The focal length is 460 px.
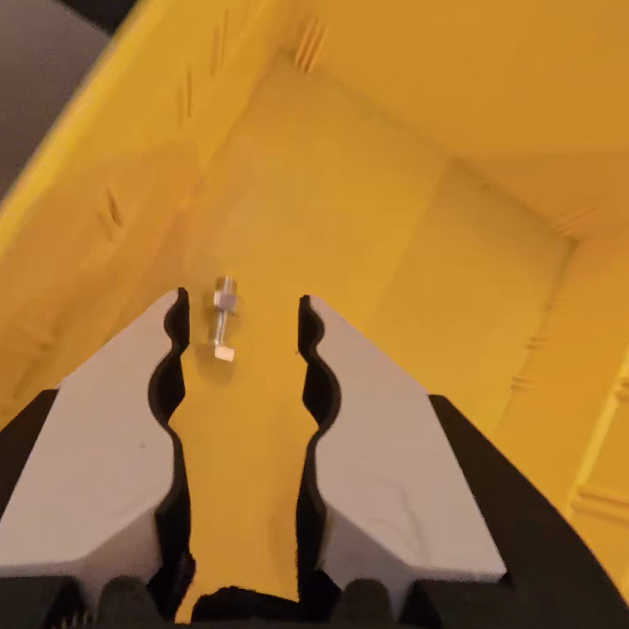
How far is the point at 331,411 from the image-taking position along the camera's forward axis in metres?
0.091

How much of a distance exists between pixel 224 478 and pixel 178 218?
0.391 ft

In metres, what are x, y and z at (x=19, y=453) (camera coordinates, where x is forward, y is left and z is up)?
(0.071, 0.050, -0.024)

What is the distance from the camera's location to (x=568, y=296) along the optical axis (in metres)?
0.252

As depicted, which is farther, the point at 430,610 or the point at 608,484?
the point at 608,484

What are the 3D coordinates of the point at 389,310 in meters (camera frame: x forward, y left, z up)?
(0.233, -0.034, 0.001)

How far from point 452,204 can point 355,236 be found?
0.055 metres

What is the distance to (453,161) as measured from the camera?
0.255m

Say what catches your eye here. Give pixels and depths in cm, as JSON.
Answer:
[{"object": "yellow bin", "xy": [469, 1], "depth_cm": 18.8}, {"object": "bolt", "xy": [224, 317], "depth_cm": 20.1}]

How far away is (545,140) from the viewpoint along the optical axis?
8.89 inches

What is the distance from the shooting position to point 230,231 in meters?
0.215

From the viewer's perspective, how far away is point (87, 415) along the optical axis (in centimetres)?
8.0

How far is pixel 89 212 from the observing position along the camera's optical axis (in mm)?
128

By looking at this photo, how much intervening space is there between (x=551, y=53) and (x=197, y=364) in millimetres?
182

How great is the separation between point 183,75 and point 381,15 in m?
0.101

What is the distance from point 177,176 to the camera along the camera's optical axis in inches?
7.28
